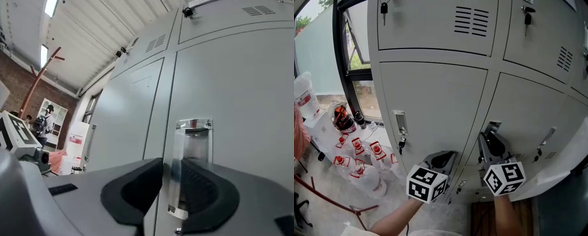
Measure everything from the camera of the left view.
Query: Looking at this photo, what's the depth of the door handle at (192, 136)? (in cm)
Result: 10.6 centimeters
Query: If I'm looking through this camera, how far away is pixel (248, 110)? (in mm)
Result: 63 millimeters
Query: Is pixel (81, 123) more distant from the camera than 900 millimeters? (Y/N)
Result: Y
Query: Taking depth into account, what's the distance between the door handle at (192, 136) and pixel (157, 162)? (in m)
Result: 0.049 meters
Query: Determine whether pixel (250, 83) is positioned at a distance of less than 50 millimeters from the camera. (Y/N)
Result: N
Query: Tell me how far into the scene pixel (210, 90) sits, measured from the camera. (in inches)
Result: 3.9 inches
